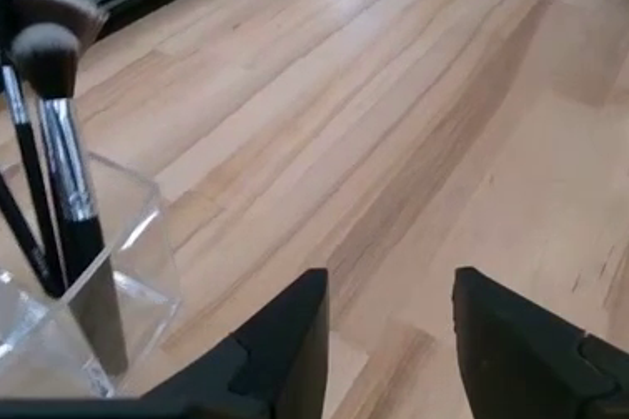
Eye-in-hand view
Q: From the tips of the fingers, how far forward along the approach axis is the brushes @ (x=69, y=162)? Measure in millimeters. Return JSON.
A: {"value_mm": 100}
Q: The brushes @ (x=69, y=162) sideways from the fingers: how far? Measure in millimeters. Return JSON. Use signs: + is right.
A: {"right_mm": -115}
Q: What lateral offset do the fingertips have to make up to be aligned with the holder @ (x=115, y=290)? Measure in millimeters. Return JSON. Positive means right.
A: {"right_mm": -101}
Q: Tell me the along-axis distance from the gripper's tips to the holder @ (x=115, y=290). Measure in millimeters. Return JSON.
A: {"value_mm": 93}
